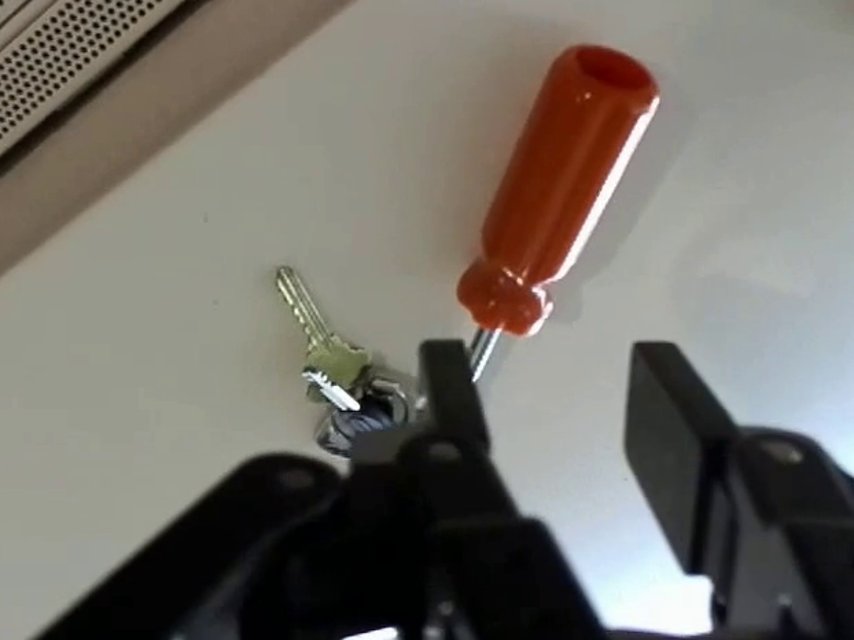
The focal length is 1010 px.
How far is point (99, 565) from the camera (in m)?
0.41
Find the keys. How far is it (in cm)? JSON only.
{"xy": [330, 360], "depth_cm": 34.4}
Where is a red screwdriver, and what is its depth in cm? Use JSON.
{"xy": [548, 187], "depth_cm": 27.9}
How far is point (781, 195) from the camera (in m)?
0.32
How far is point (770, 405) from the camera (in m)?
0.37
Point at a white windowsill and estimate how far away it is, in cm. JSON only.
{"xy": [74, 455], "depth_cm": 37.4}
